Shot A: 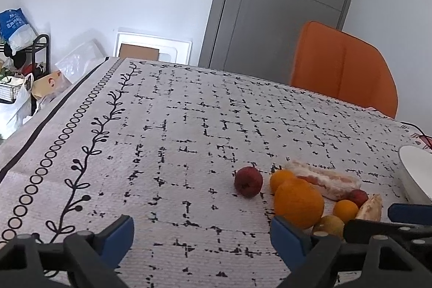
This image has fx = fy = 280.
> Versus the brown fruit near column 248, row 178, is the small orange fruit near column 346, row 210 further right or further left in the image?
right
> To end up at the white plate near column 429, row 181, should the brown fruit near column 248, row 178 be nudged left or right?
right
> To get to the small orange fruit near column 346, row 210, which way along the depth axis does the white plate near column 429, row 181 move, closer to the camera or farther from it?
closer
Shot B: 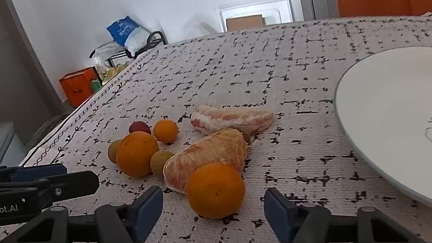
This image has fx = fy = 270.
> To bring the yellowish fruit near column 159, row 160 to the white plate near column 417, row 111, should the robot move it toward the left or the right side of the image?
right
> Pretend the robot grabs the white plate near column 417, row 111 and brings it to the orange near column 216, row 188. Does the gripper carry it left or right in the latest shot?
left
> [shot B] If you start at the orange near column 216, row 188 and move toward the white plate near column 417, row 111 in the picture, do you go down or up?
up
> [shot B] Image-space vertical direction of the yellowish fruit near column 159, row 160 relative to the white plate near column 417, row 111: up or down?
down
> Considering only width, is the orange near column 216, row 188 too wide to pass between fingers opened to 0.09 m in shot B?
no
